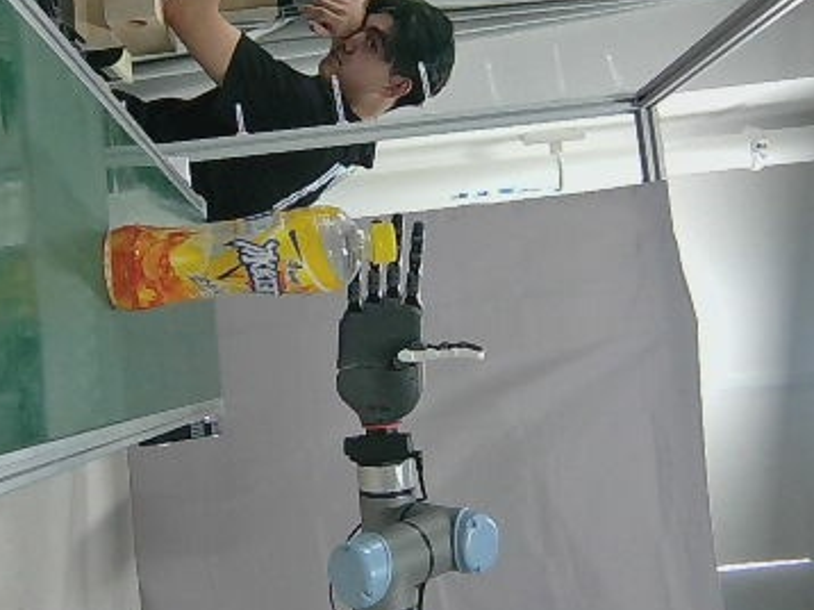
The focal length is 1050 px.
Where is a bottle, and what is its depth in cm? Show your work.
Location: (294, 251)
Edge pixels: (247, 220), (254, 293)
Span in the image = sqrt((254 - 247)**2 + (293 - 220)**2) = 73 px
Actual span ~ 5.7 cm
Depth = focal length * actual span / span in the image = 1050 * 5.7 / 73 = 82.0 cm
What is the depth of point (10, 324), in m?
0.536
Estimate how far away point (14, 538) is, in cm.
111.0
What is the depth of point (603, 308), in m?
1.695
